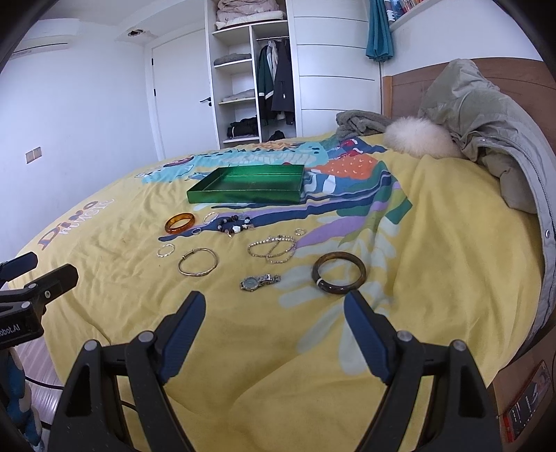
Query: Please compute the straight-line distance between the spot at pixel (132, 173) and the spot at pixel (116, 98). (in mm) No need to be exact. Leave out the unit.
Result: 1426
Query: Looking from the camera, how much further away is the spot at pixel (284, 88) than the spot at pixel (423, 328) in mm? No need to be exact. Leave out the unit.
Result: 1283
Query: What distance separates the spot at pixel (161, 149) from the camera in mm? No need to be exact. Leave out the unit.
Result: 2387
